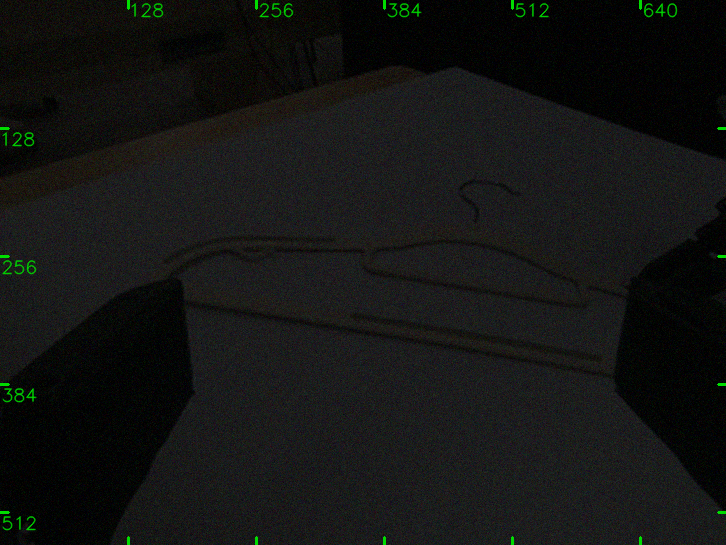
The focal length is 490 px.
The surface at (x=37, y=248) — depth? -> approximately 342 mm
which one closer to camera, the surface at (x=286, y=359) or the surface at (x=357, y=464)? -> the surface at (x=357, y=464)
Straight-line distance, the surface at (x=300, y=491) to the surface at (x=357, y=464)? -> approximately 29 mm
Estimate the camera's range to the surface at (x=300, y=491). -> approximately 222 mm
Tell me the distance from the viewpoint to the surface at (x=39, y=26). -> approximately 1169 mm
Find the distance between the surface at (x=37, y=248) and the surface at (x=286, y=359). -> approximately 209 mm
